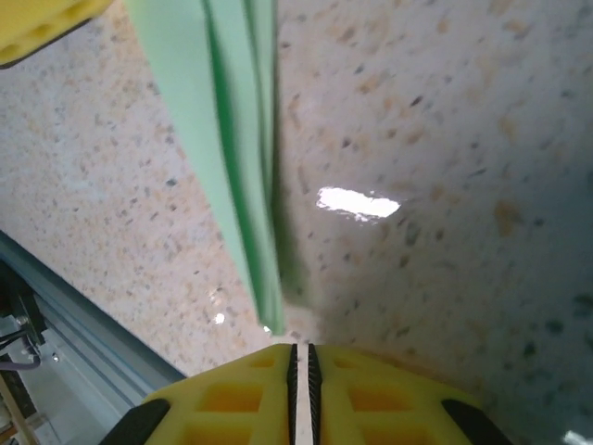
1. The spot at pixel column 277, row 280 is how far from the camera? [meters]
0.096 m
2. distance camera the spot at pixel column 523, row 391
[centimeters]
6.7 cm
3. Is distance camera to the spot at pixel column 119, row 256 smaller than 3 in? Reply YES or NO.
NO
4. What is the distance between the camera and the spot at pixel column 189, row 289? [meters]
0.135 m
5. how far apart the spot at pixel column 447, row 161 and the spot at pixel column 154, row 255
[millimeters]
119 mm
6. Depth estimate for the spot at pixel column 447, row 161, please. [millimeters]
60 mm
